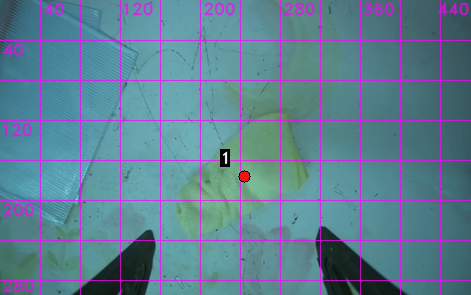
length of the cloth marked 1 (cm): 15
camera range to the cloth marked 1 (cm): 19
